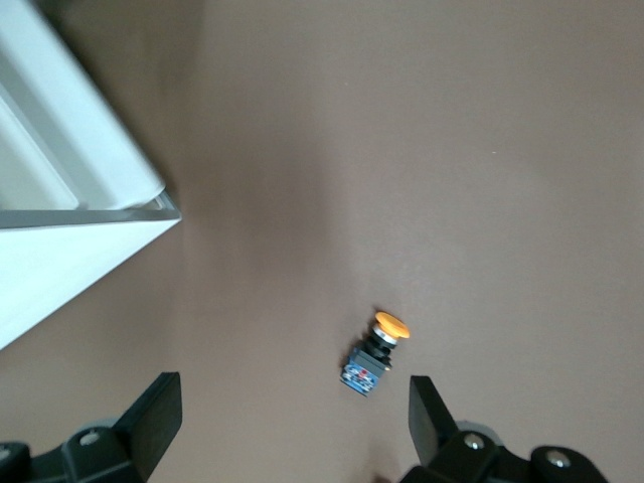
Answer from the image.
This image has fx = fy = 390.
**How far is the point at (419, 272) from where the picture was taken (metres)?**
0.409 m

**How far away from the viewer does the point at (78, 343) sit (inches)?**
17.3 in

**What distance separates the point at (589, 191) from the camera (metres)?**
0.393 m

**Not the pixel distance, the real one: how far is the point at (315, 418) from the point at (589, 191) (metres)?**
0.374 m

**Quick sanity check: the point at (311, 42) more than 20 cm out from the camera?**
yes

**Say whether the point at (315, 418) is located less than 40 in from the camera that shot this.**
yes

